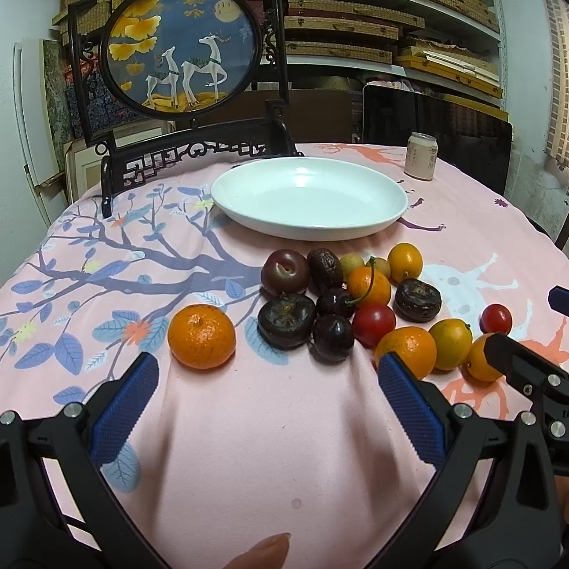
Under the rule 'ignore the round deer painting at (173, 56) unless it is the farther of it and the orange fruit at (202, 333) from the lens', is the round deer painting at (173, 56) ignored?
no
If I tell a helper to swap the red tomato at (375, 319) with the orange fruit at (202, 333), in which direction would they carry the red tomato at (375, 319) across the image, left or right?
left
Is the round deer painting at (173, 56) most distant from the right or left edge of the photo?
right
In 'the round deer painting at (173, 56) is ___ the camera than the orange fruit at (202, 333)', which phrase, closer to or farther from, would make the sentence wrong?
closer to
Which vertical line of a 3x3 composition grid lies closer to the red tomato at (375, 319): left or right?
right
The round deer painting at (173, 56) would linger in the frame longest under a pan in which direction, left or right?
left
